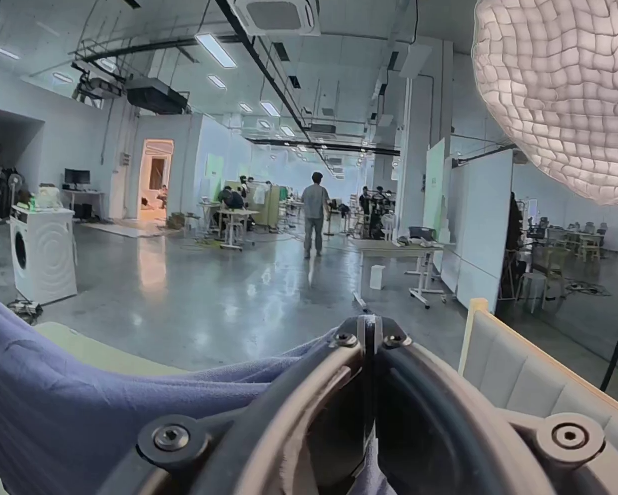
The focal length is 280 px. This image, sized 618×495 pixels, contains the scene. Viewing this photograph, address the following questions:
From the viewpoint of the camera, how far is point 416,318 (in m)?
2.938

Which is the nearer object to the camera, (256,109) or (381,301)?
(381,301)

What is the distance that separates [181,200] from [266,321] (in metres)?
5.066

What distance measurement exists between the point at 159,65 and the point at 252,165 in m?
3.757

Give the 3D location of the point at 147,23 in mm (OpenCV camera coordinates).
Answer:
(-4387, -5068, 4833)

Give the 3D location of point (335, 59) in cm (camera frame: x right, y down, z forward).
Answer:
(49.3, -475.6, 615.7)

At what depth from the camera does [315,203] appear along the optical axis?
5717 mm

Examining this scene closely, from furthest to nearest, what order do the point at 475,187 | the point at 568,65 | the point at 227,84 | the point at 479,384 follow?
the point at 227,84
the point at 475,187
the point at 479,384
the point at 568,65

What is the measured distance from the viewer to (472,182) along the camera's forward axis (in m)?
2.606

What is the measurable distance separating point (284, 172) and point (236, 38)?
3777 millimetres

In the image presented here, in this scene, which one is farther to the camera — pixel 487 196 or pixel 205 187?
pixel 205 187

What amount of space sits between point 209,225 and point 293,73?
455.8 centimetres

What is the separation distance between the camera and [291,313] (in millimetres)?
3069

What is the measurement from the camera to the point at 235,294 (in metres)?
3.456

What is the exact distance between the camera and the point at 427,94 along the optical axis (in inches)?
207.59

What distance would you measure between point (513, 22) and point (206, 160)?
736.7cm

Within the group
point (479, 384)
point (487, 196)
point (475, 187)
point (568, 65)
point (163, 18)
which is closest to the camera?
point (568, 65)

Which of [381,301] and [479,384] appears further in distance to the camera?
[381,301]

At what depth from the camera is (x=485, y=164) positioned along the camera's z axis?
7.529ft

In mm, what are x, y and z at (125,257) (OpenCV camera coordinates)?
(-3016, 272, 4124)

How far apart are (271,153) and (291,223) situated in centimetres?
187.9

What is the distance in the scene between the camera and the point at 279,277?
4.255 metres

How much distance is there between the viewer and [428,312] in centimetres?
311.4
